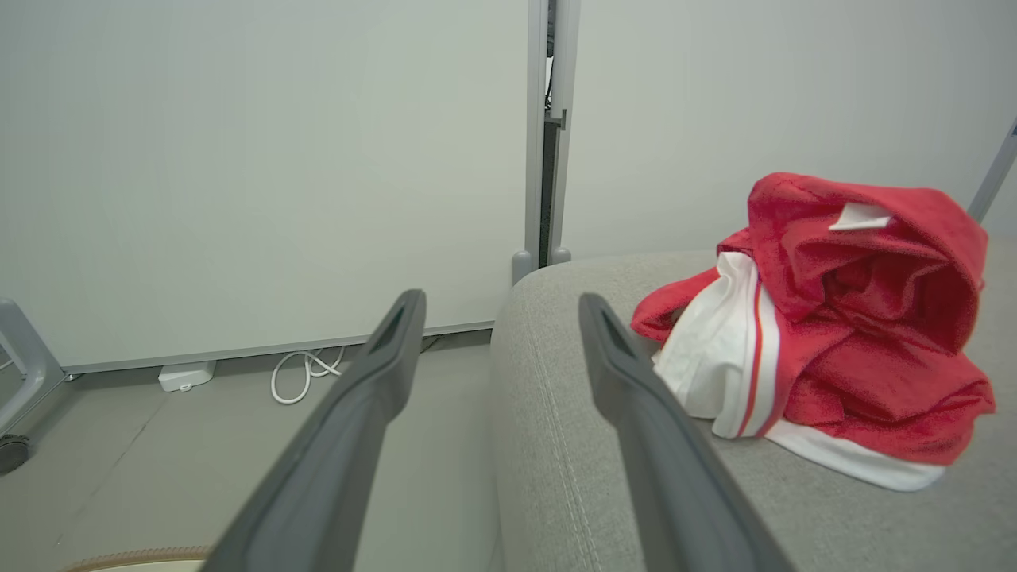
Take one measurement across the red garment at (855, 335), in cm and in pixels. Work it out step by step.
Real size: about 14.7 cm
Edges: (844, 438), (872, 187)
Size in pixels = sqrt((872 - 844)^2 + (438 - 187)^2) = 253 px
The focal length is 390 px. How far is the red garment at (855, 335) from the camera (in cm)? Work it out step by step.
Depth = focal length * real size / size in pixels = 390 * 14.7 / 253 = 22.7 cm
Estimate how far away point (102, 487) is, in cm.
58.5
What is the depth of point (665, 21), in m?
0.595
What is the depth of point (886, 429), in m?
0.215
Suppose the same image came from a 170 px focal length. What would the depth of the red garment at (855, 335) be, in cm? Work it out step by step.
Depth = focal length * real size / size in pixels = 170 * 14.7 / 253 = 9.9 cm
